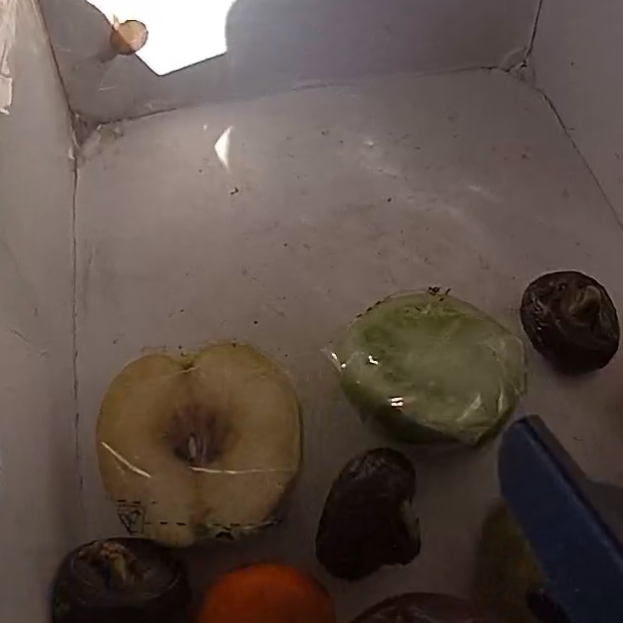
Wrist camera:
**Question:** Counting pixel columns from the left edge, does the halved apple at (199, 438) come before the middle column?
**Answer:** Yes

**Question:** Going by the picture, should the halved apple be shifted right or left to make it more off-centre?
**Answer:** Left

